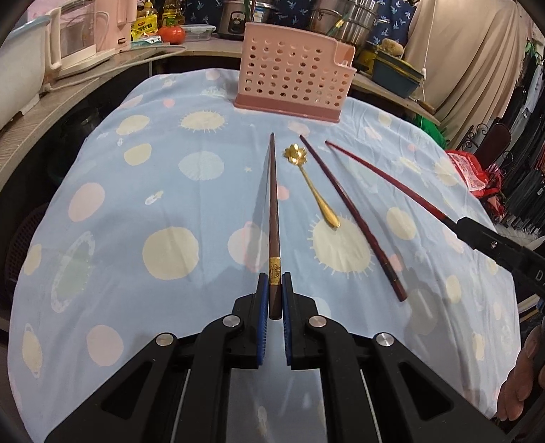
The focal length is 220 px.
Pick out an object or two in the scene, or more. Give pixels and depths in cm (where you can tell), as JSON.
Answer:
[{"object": "flower-shaped bowl", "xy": [312, 187], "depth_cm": 22.7}, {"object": "dark maroon chopstick", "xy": [360, 220], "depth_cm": 20.9}, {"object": "gold band", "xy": [275, 271]}]

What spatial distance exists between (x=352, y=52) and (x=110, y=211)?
1.383 feet

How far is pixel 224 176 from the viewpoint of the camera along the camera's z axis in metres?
0.21

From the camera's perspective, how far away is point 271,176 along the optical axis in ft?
0.71

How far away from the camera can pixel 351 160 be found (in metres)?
0.28

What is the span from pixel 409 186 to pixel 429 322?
7.94 inches

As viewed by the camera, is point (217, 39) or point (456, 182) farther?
point (217, 39)

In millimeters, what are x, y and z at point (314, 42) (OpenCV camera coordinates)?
(59, -259, 232)

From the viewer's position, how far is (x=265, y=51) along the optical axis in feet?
0.81

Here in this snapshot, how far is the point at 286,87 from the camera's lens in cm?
29.6

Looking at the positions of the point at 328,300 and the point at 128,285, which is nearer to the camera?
the point at 128,285

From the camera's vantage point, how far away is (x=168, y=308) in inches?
5.03

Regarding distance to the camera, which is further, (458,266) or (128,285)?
(458,266)

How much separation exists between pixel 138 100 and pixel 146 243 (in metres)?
0.28

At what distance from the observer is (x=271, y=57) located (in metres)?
0.25

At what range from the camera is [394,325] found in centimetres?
14.9

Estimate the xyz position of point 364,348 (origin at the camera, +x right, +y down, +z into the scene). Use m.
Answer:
(0.035, 0.048, 0.067)

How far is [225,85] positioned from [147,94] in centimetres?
14.5
